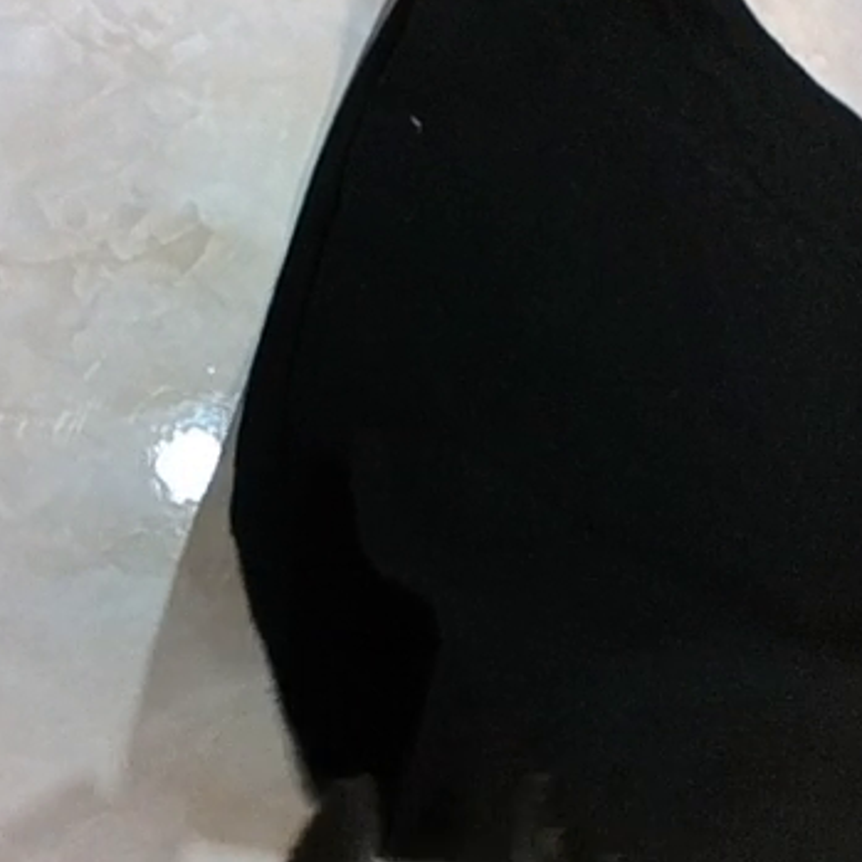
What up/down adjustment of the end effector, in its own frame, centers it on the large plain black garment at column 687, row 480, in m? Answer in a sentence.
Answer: Go 0.062 meters down.
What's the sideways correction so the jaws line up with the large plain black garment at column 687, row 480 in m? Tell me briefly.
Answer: Approximately 0.083 meters to the right.
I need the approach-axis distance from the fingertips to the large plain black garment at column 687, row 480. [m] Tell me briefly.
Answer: Approx. 0.177 meters.
